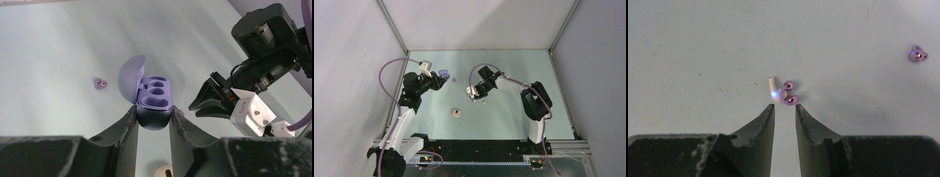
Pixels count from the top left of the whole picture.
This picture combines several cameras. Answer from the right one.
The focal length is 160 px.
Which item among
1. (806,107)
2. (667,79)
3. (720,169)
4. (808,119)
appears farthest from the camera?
(806,107)

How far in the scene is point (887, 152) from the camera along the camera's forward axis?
33mm

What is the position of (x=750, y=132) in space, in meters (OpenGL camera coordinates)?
(-0.018, -0.022, -0.081)

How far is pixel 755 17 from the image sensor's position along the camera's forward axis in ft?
0.578

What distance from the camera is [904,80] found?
24.4 cm

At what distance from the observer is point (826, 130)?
0.086m

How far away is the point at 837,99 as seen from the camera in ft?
0.723

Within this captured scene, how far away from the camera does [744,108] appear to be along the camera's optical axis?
0.629 ft

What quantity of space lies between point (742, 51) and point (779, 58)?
0.044 meters

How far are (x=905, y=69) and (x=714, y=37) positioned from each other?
0.896 feet

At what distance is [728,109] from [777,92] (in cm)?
6.2

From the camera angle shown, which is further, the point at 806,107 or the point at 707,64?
the point at 806,107

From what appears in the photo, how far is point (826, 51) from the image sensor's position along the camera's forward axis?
0.204 m

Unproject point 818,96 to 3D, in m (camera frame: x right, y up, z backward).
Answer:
(0.044, -0.010, -0.212)

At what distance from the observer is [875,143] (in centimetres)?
3.4

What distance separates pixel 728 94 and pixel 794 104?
79 millimetres

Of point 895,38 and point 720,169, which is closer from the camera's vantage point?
point 720,169

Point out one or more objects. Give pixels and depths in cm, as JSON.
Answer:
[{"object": "cream earbud", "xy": [775, 91], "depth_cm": 18.8}, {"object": "purple earbud", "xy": [791, 100], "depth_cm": 19.0}]
